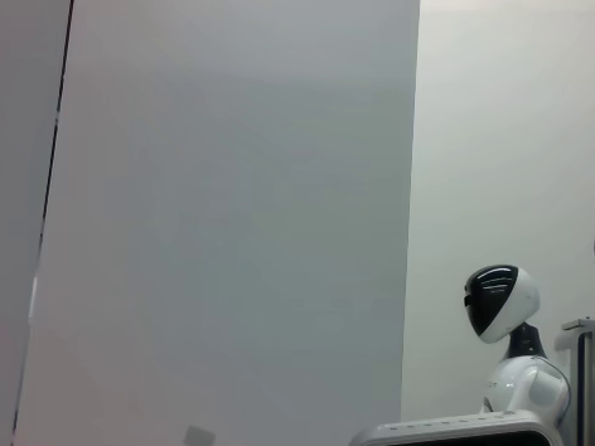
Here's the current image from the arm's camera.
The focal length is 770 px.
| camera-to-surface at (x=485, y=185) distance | 296 cm |
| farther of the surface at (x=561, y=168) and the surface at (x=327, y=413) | The surface at (x=561, y=168) |
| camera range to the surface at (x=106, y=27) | 87 cm |
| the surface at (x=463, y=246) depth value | 290 cm |
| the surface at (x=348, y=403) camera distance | 78 cm |
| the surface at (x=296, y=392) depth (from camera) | 78 cm |
